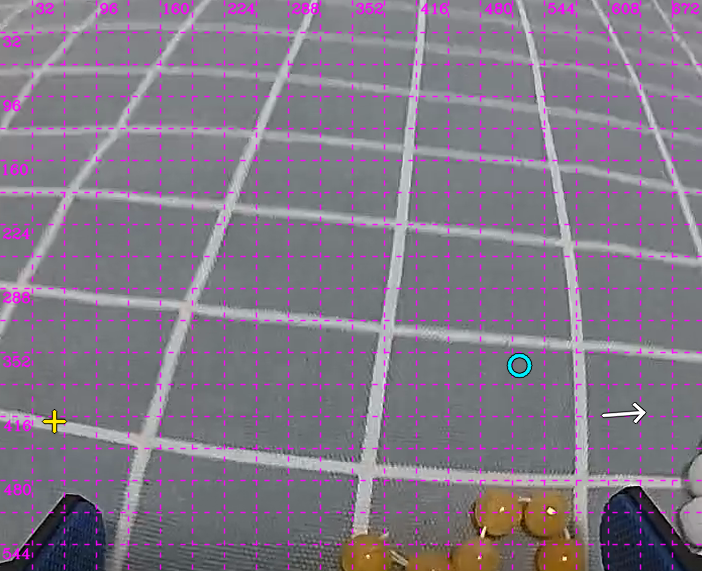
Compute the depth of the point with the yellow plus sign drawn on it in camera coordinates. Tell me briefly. About 129 millimeters from the camera.
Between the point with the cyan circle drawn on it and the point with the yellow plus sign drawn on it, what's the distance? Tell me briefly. approx 112 millimeters
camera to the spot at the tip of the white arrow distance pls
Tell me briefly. Around 141 millimeters.
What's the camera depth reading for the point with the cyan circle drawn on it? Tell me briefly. 148 millimeters from the camera.
